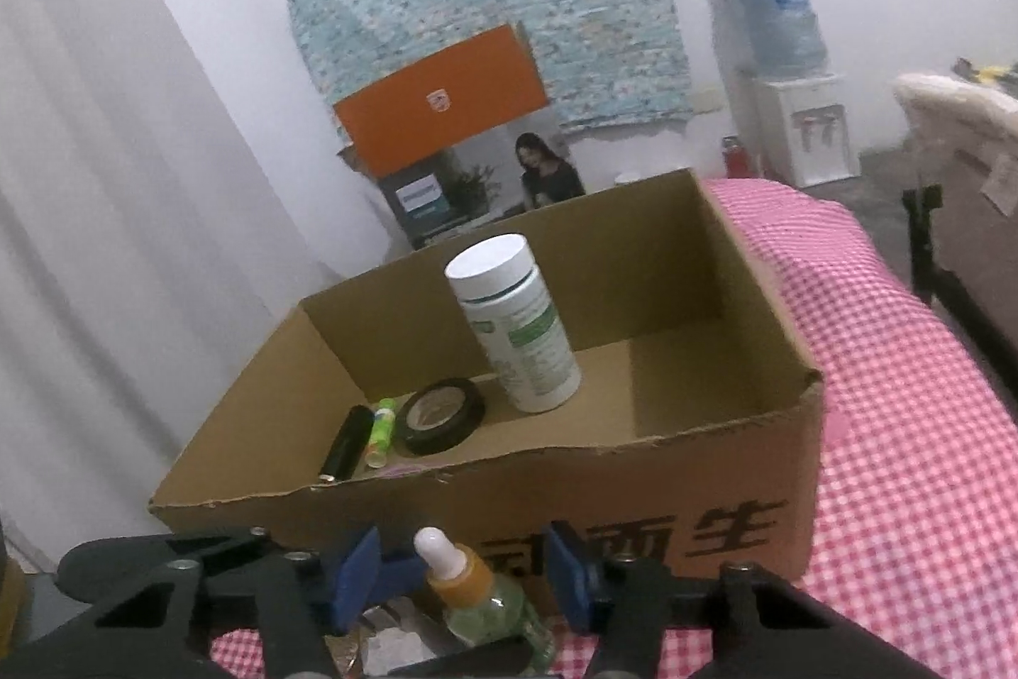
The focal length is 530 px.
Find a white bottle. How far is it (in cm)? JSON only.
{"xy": [496, 279], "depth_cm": 29.5}
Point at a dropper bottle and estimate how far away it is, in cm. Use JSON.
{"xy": [488, 605], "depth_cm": 17.1}
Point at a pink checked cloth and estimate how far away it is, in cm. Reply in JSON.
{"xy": [878, 541], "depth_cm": 17.8}
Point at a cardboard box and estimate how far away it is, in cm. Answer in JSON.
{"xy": [681, 452], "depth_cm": 14.7}
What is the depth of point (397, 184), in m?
1.146
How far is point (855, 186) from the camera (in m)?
1.225
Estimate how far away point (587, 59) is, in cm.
142.9
